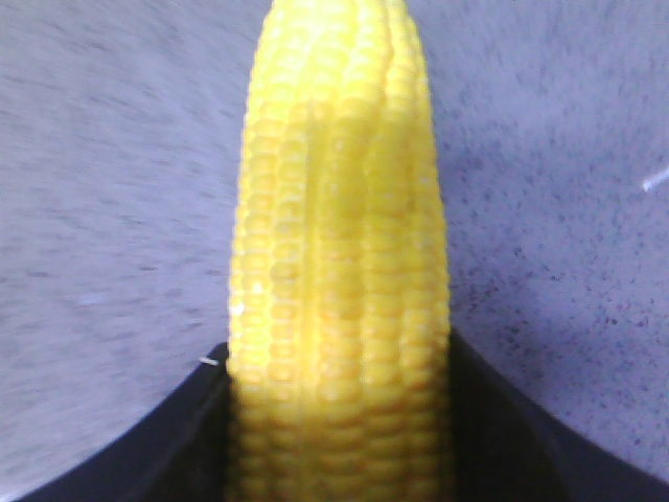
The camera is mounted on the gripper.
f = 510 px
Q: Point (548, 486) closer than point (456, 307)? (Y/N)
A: Y
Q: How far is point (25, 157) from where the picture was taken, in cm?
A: ~21.0 cm
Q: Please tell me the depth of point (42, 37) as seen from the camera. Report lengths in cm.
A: ~22.0 cm
